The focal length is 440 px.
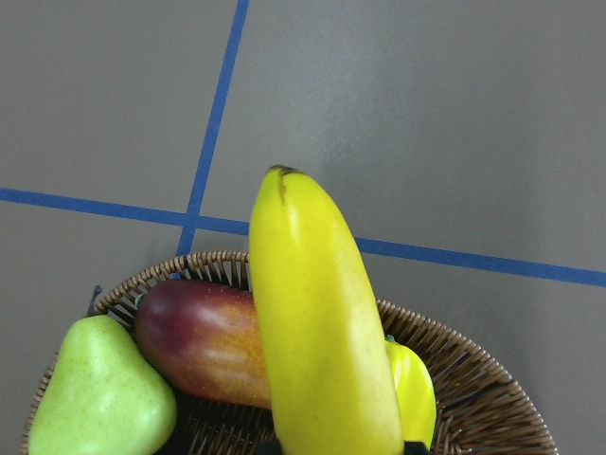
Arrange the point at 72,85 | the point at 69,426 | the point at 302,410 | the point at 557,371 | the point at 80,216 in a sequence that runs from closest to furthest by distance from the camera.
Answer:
the point at 302,410
the point at 69,426
the point at 557,371
the point at 80,216
the point at 72,85

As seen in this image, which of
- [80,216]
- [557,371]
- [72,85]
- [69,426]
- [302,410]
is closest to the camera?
[302,410]

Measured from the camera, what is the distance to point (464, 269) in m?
0.313

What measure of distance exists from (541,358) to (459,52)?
241 millimetres

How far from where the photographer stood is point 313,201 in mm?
149

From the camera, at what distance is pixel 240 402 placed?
0.835 ft

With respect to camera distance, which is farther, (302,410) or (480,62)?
(480,62)

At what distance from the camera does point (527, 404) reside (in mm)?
252

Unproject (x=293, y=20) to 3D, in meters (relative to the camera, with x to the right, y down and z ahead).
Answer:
(-0.009, -0.176, 0.373)

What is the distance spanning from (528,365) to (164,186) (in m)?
0.294

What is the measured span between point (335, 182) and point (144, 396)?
195 mm

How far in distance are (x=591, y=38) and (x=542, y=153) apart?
0.366ft

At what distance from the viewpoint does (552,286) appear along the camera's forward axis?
1.003 ft

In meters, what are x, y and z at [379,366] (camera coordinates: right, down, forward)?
(0.024, 0.044, 0.136)

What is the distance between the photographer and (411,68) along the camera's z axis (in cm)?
35.4

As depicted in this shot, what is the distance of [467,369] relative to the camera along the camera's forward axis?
26.7 cm

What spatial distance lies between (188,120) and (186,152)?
0.027m

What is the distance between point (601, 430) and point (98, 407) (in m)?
0.310

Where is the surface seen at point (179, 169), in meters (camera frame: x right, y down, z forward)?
(-0.098, -0.045, 0.347)

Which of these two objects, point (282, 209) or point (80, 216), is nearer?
point (282, 209)

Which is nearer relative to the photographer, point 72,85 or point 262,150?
point 262,150

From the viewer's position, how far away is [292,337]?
13.1 centimetres

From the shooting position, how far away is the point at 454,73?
1.151 ft
